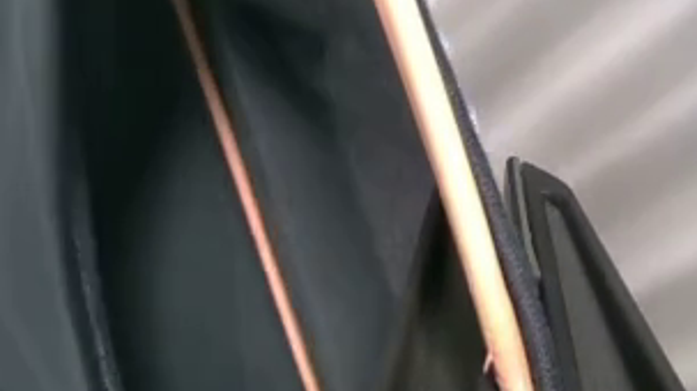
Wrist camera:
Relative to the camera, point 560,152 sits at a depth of one hundred forty-three centimetres.
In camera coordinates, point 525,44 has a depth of one hundred fifty-three centimetres.
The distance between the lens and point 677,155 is one hundred twenty-one centimetres.
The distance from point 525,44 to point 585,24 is fifteen centimetres.
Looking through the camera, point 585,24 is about one hundred forty centimetres away.
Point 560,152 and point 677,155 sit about twenty-six centimetres from each other.
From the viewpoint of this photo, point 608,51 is one hundred thirty-four centimetres away.
